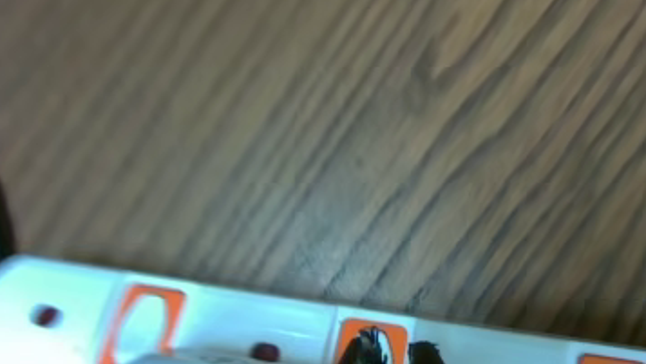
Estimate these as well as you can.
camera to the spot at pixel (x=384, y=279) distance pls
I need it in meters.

about 0.158 meters

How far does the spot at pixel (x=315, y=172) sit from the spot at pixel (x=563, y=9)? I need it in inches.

about 3.4 inches

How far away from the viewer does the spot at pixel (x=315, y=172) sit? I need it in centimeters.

about 16.8 centimeters

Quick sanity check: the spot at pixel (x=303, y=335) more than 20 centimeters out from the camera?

no

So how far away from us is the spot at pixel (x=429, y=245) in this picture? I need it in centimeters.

about 15.7 centimeters

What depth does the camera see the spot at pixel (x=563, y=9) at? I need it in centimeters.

about 16.1 centimeters

